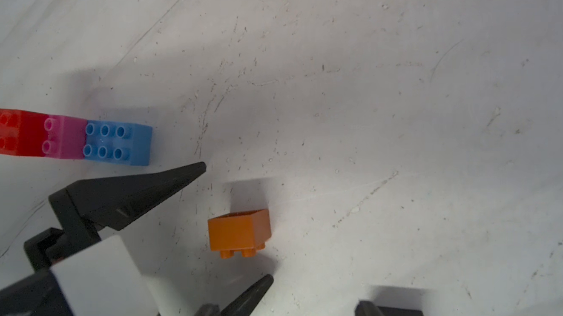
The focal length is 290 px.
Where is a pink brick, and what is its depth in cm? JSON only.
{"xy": [63, 146], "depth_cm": 22.2}
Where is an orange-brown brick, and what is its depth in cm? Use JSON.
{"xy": [239, 231], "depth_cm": 18.0}
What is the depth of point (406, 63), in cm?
18.7
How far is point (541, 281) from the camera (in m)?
0.160
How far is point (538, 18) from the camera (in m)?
0.167
